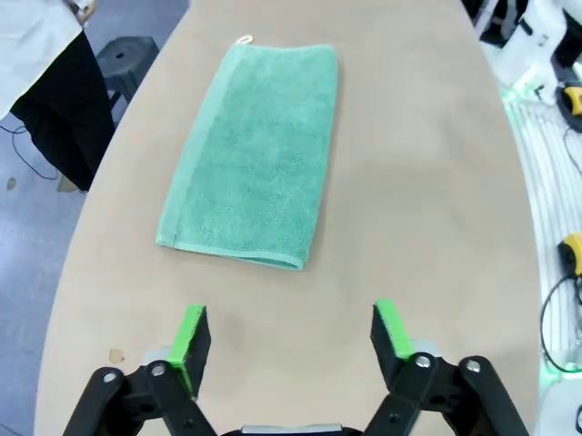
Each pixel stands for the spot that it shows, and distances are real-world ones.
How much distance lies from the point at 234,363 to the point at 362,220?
0.209 meters

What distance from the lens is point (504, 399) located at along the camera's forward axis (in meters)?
0.072

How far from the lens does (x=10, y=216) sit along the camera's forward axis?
128.7 centimetres

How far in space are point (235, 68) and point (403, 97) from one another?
25.5 cm

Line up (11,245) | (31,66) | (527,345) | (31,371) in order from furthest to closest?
(11,245)
(31,371)
(31,66)
(527,345)

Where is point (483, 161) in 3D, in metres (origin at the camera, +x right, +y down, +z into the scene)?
(0.278, -0.091, 0.413)

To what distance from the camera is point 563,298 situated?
476 mm

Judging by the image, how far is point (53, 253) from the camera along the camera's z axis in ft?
4.040

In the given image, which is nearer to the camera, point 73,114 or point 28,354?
point 73,114

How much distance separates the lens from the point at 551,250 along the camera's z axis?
1.696 ft

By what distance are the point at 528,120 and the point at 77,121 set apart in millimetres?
1246

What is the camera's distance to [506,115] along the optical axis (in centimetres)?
45.6

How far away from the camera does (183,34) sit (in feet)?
1.635

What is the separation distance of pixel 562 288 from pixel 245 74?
698mm

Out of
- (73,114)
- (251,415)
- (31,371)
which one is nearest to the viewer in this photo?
(251,415)

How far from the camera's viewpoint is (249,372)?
302 mm

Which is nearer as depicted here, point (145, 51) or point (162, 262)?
point (162, 262)

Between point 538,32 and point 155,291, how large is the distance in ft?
2.956

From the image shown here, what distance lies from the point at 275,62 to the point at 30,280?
146.6cm

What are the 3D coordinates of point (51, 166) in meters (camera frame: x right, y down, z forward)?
(-1.255, -0.303, 1.402)

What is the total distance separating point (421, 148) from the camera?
1.361 feet

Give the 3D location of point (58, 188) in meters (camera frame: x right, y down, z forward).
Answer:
(-1.149, -0.178, 1.355)

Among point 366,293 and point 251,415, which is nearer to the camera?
point 251,415
